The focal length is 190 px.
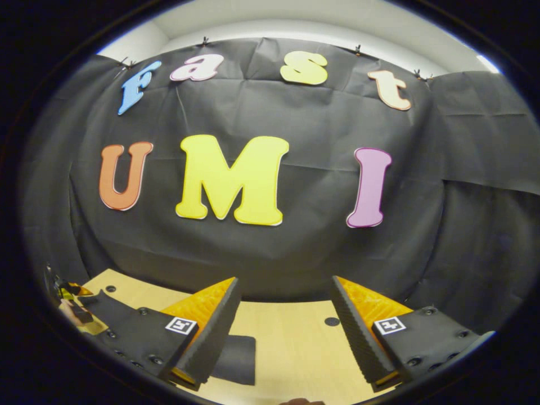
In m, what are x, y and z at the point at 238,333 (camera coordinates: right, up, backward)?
(-0.110, -0.455, -0.410)

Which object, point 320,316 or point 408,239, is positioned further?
point 408,239

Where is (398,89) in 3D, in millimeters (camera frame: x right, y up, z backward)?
(589, 627, -525)

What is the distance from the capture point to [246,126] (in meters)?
0.552

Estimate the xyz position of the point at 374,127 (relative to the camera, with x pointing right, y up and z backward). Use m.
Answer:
(0.401, 0.340, -0.561)

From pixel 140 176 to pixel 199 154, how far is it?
0.271m

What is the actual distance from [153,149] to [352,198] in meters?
0.746

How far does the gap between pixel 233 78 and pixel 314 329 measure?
3.506 ft

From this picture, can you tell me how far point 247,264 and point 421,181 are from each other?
81.5cm

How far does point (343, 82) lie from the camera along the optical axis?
563 mm

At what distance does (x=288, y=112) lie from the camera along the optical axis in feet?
1.841

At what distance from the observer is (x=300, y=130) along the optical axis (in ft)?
1.845

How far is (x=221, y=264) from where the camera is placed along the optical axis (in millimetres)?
580

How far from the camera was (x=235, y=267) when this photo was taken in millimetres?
582

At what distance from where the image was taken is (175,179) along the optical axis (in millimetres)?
561

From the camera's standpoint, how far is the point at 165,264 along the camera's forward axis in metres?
0.584

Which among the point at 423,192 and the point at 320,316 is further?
the point at 423,192

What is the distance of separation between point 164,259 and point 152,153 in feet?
1.487

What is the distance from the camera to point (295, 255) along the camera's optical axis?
57.6cm

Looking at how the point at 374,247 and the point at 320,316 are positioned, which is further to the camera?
the point at 374,247

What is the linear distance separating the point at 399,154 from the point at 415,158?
0.371 ft
